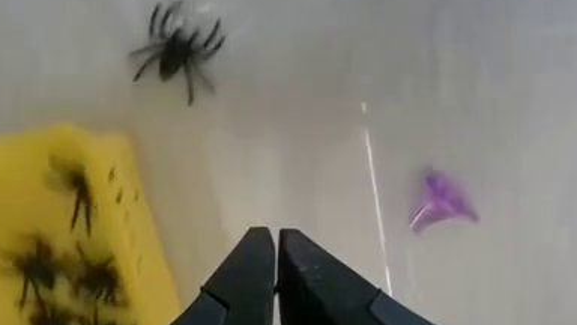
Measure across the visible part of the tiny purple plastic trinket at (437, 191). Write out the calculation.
Physical span ≈ 1.9 cm
Opposite edges: (434, 171), (443, 220)
Span in pixels = √((443 - 434)² + (220 - 171)²) = 50 px
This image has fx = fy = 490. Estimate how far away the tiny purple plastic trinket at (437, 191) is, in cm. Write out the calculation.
Depth = focal length × physical span / span in pixels = 490 × 1.9 / 50 = 18.6 cm
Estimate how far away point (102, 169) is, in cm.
16.3
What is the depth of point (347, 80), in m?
0.167
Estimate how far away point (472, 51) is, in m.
0.160
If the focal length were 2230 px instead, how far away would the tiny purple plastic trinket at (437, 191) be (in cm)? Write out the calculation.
Depth = focal length × physical span / span in pixels = 2230 × 1.9 / 50 = 84.7 cm
